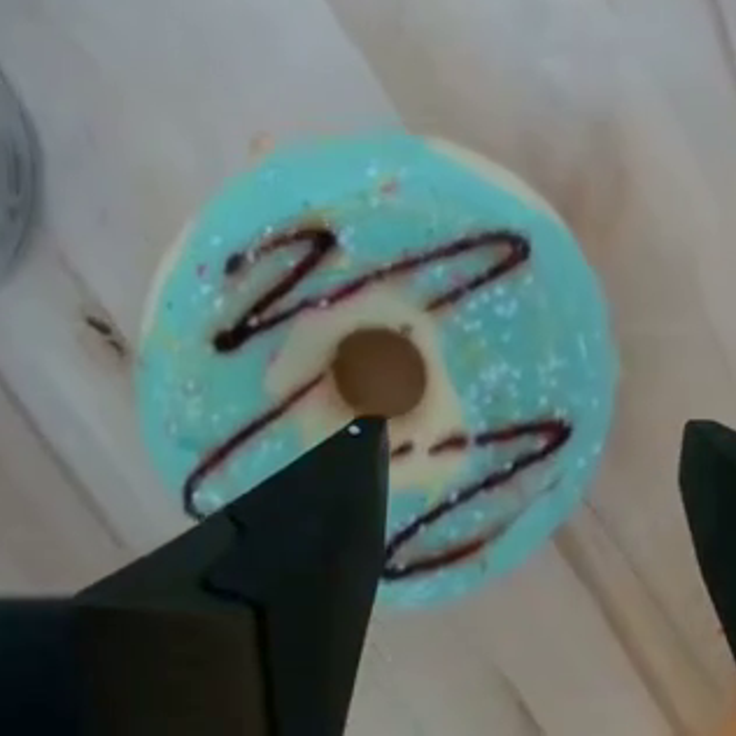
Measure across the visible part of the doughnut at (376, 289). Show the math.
Actual span ≈ 8.2 cm
Opposite edges: (167, 257), (600, 458)
Span in pixels = √((600 - 167)² + (458 - 257)²) = 477 px
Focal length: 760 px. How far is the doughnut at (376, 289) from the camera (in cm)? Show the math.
Distance from the camera = focal length · actual span / span in pixels = 760 · 8.2 / 477 = 13.1 cm
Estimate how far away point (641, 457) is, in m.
0.160
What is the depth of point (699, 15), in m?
0.147
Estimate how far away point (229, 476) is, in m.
0.131
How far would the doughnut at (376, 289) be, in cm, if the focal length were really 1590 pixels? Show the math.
Distance from the camera = focal length · actual span / span in pixels = 1590 · 8.2 / 477 = 27.3 cm
